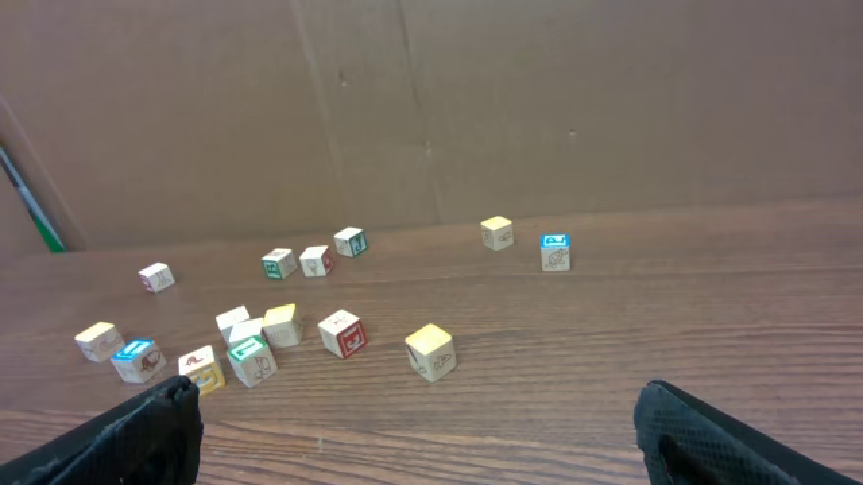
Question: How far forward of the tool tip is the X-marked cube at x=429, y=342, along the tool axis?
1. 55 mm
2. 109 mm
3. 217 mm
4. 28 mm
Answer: 3.

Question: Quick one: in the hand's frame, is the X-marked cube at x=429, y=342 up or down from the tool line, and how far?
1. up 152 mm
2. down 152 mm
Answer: 2.

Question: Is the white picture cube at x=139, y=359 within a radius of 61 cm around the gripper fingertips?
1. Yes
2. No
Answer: 1.

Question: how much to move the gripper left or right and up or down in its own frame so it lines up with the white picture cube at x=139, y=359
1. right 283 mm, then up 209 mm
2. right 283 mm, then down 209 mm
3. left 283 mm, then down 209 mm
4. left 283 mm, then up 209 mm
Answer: 3.

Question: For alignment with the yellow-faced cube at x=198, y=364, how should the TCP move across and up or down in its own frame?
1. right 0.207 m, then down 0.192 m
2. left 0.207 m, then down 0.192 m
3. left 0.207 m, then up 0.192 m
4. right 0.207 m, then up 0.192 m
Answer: 2.

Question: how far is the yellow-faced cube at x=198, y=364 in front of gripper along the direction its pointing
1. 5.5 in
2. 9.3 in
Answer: 2.

